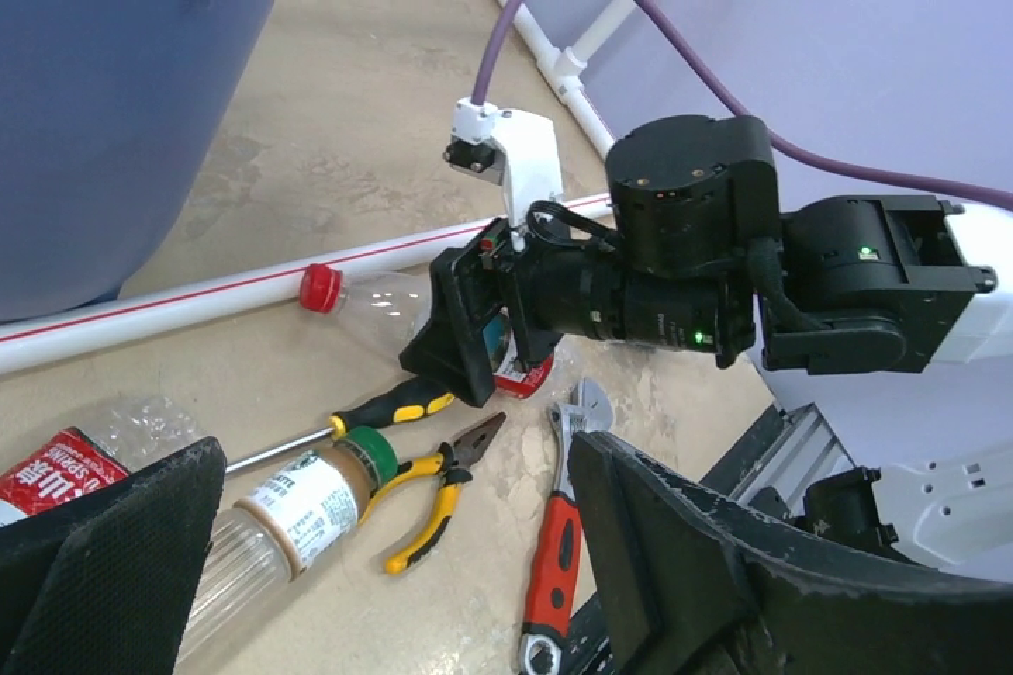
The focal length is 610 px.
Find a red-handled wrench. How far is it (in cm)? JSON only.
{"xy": [581, 415], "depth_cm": 52.0}
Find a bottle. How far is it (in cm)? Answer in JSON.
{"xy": [283, 523], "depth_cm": 31.4}
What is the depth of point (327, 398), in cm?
41.8
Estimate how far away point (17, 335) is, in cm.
31.1
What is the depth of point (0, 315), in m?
0.30
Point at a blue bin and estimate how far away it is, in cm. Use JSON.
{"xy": [30, 108], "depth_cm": 18.7}
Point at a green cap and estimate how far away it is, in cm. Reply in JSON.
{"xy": [366, 436], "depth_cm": 37.2}
